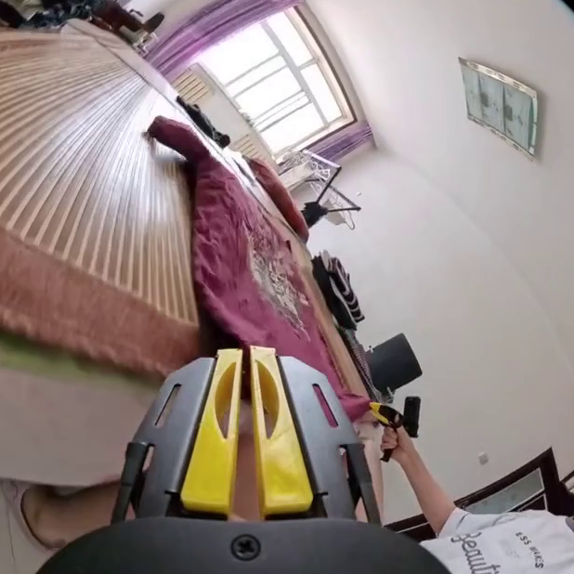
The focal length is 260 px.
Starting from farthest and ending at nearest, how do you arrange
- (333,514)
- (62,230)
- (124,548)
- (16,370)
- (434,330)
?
(434,330)
(62,230)
(16,370)
(333,514)
(124,548)

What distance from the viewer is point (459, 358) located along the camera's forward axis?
2806 mm

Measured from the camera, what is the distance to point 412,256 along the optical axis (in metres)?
3.71

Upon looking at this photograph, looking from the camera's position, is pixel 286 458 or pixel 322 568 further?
pixel 286 458

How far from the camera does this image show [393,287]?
3.63 m

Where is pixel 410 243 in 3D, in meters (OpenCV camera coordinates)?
(1.871, -0.705, 3.820)

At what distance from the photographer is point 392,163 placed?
4.71 metres

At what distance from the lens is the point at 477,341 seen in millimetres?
2797

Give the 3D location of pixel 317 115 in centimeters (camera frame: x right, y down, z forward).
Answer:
(68.1, -332.6, 464.1)

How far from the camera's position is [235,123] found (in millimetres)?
4148

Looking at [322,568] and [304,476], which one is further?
[304,476]

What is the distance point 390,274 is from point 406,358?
148.7cm

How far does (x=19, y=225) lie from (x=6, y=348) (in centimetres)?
11.7

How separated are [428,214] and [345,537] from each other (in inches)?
183.50

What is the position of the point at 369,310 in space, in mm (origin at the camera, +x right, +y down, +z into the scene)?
(1149, 295, 3598)

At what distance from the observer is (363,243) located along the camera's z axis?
13.648ft

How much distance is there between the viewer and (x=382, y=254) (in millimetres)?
3941

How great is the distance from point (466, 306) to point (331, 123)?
4112mm

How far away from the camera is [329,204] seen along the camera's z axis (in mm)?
3951

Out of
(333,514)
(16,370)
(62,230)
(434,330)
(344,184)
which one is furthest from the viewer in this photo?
(344,184)

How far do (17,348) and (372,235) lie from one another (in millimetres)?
4427

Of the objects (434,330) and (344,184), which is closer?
(434,330)

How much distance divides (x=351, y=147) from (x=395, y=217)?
193.9cm
